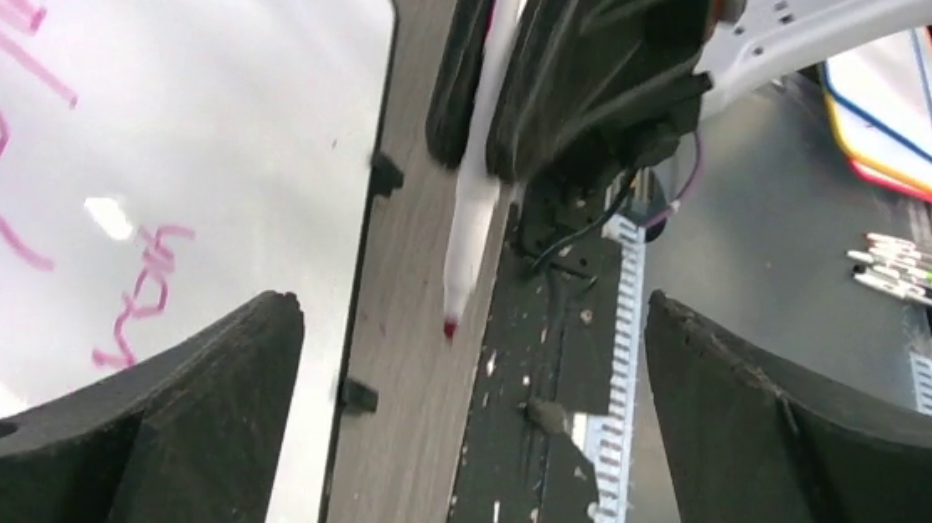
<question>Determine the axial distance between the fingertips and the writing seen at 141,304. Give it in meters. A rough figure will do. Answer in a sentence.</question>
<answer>In the pointing direction, the distance still to close between the jaws and the writing seen at 141,304 is 0.07 meters.</answer>
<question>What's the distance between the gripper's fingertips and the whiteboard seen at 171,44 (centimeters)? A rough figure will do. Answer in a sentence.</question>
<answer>Distance from the claw tips to the whiteboard seen at 171,44 is estimated at 25 centimeters.</answer>
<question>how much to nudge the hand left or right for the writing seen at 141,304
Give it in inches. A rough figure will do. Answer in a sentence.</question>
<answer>The left/right displacement of the writing seen at 141,304 relative to the tool tip is 6 inches left.</answer>
